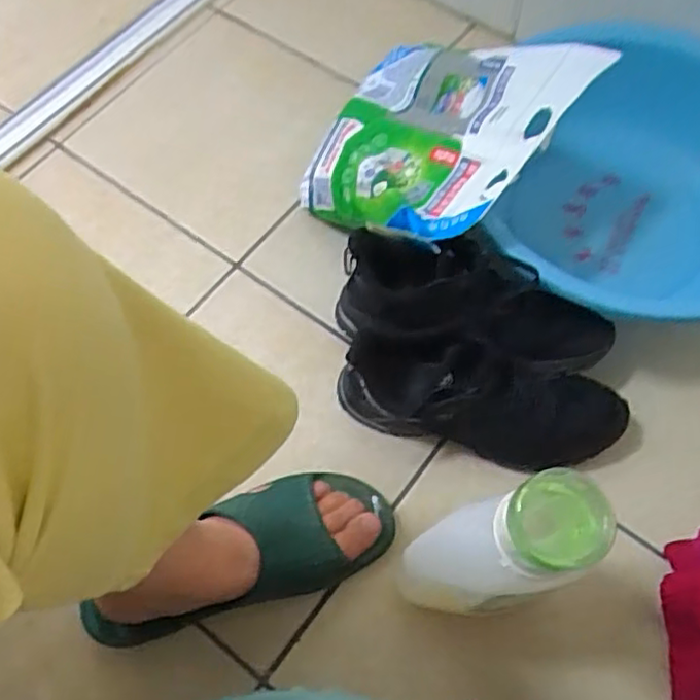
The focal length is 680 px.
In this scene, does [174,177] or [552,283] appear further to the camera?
[174,177]

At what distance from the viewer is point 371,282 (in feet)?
2.196

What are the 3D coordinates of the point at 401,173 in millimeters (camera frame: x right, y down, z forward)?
(53, -180, 690)

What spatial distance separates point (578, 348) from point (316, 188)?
34.8 cm

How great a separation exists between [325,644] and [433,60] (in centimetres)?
63.3

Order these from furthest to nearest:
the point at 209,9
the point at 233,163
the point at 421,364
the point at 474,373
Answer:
the point at 209,9, the point at 233,163, the point at 421,364, the point at 474,373

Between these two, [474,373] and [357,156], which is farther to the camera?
[357,156]

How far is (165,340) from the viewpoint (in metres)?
0.302

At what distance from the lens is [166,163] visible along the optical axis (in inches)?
35.27

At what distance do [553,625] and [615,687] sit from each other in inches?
2.64

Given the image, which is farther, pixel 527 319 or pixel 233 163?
pixel 233 163

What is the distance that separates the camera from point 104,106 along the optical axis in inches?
37.09

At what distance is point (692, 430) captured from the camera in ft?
2.197

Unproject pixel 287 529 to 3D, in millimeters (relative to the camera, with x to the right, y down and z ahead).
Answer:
(-55, 158, 595)

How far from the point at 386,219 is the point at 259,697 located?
1.425 feet

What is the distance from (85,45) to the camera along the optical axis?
39.57 inches

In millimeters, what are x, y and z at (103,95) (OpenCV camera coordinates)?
(-336, -347, 919)

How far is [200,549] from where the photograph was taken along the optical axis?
49.7 centimetres

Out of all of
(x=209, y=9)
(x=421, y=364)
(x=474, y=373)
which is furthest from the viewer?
(x=209, y=9)

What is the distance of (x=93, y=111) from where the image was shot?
37.22 inches

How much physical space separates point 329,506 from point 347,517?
0.019m

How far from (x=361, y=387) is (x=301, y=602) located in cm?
20.2

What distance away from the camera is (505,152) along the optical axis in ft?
2.060
